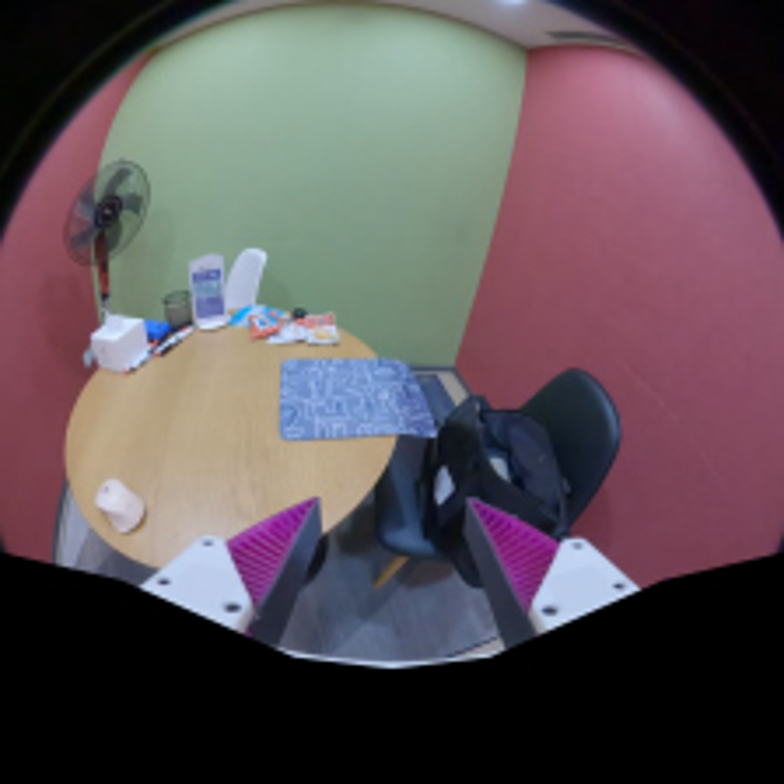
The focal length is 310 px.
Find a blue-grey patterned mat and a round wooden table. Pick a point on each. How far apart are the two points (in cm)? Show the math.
Blue-grey patterned mat: at (358, 400), depth ≈ 60.3 cm
Round wooden table: at (194, 439), depth ≈ 44.2 cm
Difference across the image ≈ 28.2 cm
Depth difference = 60.3 - 44.2 = 16.1 cm
Distance = sqrt(difference across the image^2 + depth difference^2) = sqrt(28.2^2 + 16.1^2) = 32.5 cm
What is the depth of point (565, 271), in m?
1.135
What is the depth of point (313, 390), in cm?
60.3
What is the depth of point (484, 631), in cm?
83.9
